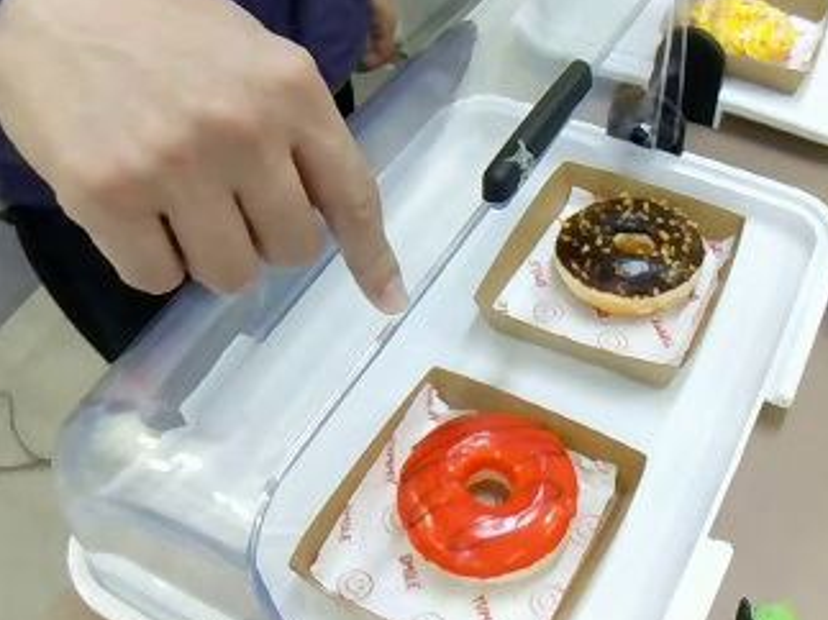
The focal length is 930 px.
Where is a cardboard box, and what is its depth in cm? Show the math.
Location: (472, 398)
Edge pixels: (356, 463), (588, 578)
Span in pixels = √((588 − 356)² + (578 − 463)²) = 259 px
Actual span ≈ 13.2 cm
Depth = focal length × actual span ÷ span in pixels = 930 × 13.2 ÷ 259 = 47.4 cm
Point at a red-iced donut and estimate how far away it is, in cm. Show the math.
Location: (490, 482)
Edge pixels: (398, 498), (575, 498)
Span in pixels = 575 − 398 = 177 px
Actual span ≈ 8.7 cm
Depth = focal length × actual span ÷ span in pixels = 930 × 8.7 ÷ 177 = 45.7 cm
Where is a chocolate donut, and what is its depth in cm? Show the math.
Location: (626, 252)
Edge pixels: (554, 254), (703, 254)
Span in pixels = 703 − 554 = 149 px
Actual span ≈ 9.4 cm
Depth = focal length × actual span ÷ span in pixels = 930 × 9.4 ÷ 149 = 58.7 cm
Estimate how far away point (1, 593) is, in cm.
145.8
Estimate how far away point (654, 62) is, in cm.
58.5
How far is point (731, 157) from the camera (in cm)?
65.7
